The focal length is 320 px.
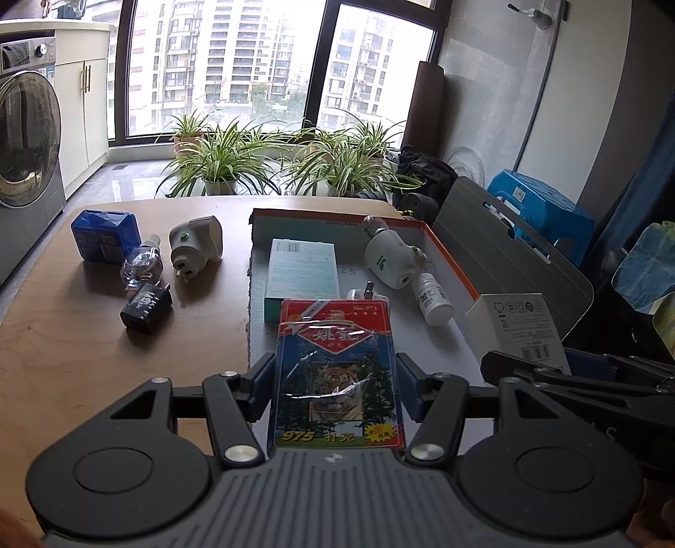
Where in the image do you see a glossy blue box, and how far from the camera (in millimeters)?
(105,235), 276 millimeters

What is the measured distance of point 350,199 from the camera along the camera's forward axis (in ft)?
1.759

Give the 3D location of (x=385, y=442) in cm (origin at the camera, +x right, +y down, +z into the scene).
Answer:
(2.0, 6.3, 11.7)

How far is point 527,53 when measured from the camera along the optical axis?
0.898 m

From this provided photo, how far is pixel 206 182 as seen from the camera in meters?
1.098

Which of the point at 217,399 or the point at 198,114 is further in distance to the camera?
the point at 198,114

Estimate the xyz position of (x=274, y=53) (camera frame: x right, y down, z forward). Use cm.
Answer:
(-34.5, -132.4, 139.6)

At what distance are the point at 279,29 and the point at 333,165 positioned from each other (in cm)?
105.1

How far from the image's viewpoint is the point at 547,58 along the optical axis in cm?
80.3

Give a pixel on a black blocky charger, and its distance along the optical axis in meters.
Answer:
[146, 310], 0.241 meters

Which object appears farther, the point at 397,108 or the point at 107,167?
the point at 397,108

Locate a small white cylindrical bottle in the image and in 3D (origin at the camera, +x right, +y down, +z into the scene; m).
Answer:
(434, 302), at (0.099, 0.014, 0.304)

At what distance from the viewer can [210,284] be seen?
0.311 meters

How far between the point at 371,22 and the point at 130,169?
5.345ft

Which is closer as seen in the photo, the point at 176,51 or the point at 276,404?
the point at 276,404

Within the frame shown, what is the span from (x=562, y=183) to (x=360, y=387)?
120.4 centimetres

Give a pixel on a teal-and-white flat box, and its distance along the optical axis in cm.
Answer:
[302, 272], 29.9 cm

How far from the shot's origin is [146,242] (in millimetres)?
306

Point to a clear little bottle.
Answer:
[141,263]

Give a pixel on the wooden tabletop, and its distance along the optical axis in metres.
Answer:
[85, 337], 0.222 metres

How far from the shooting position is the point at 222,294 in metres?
0.303

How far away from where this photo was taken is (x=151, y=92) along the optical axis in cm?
134.1

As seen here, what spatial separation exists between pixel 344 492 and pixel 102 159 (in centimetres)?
202.9
